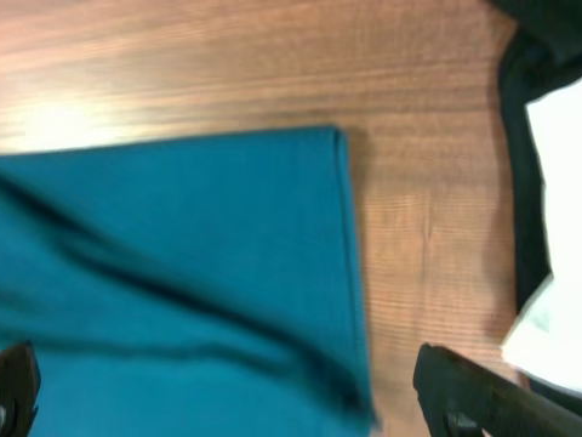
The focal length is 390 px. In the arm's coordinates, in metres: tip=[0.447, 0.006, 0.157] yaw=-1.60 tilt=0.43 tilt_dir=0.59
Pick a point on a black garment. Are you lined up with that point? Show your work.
Black garment: pixel (569, 41)
Where the gripper would land: (303, 250)
Error right in the image ≈ 0.132 m
Error up in the image ≈ 0.114 m
Image right, in the arm's axes = (cos(yaw), sin(yaw)) = (cos(-1.60), sin(-1.60)) = (-0.029, -1.000)
Image up, in the arm's axes = (-sin(yaw), cos(yaw)) = (1.000, -0.029)
Move = error right × image right + error up × image up = 0.132 × (-0.029, -1.000) + 0.114 × (1.000, -0.029) = (0.110, -0.135) m
Target = tip + move = (0.447, 0.006) + (0.110, -0.135) = (0.557, -0.129) m
Length of the move = √(0.110² + (-0.135)²) = 0.174 m
Lined up (within 0.02 m)? 0.174 ≥ 0.02, so no
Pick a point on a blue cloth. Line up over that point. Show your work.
Blue cloth: pixel (157, 256)
Where the gripper would land: (303, 250)
Error right in the image ≈ -0.106 m
Error up in the image ≈ -0.010 m
Image right, in the arm's axes = (cos(yaw), sin(yaw)) = (cos(-1.60), sin(-1.60)) = (-0.029, -1.000)
Image up, in the arm's axes = (-sin(yaw), cos(yaw)) = (1.000, -0.029)
Move = error right × image right + error up × image up = -0.106 × (-0.029, -1.000) + (-0.010) × (1.000, -0.029) = (-0.007, 0.106) m
Target = tip + move = (0.447, 0.006) + (-0.007, 0.106) = (0.440, 0.112) m
Length of the move = √((-0.007)² + 0.106²) = 0.106 m
Lined up already (within 0.02 m)? 0.106 ≥ 0.02, so no
